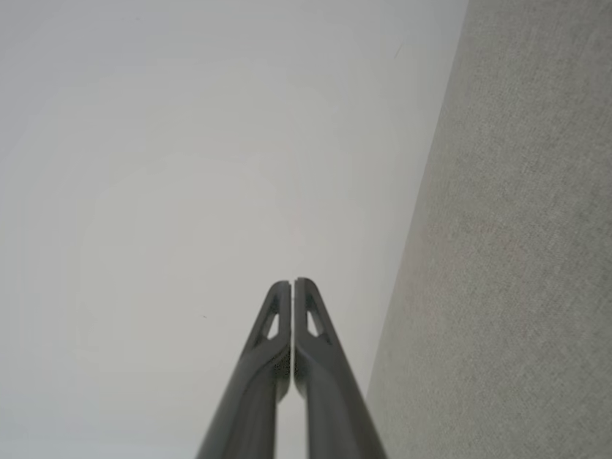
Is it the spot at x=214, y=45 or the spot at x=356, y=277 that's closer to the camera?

the spot at x=214, y=45

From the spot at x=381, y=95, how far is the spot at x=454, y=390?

about 413 millimeters

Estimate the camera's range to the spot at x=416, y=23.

about 497 millimeters

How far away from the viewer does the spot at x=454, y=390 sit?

about 285 millimeters

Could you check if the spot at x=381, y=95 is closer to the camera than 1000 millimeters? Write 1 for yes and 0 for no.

1

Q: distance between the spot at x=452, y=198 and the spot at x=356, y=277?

about 351 millimeters

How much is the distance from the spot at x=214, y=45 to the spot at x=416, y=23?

about 277 millimeters

